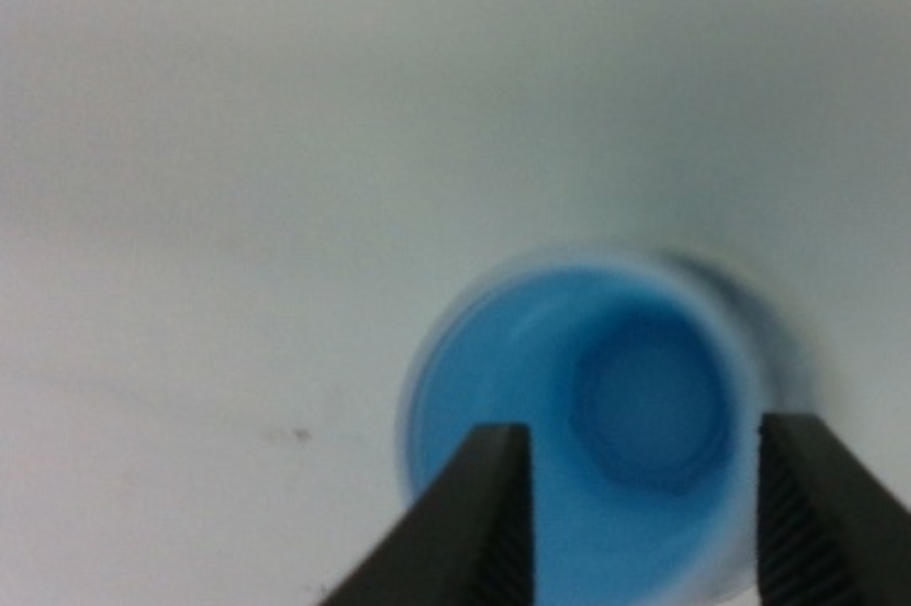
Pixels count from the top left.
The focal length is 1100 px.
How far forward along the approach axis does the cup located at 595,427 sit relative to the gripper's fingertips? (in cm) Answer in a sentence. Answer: For the fingertips to be even with the cup located at 595,427, the arm must advance 13 centimetres.
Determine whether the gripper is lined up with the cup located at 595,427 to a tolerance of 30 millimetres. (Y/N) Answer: N.
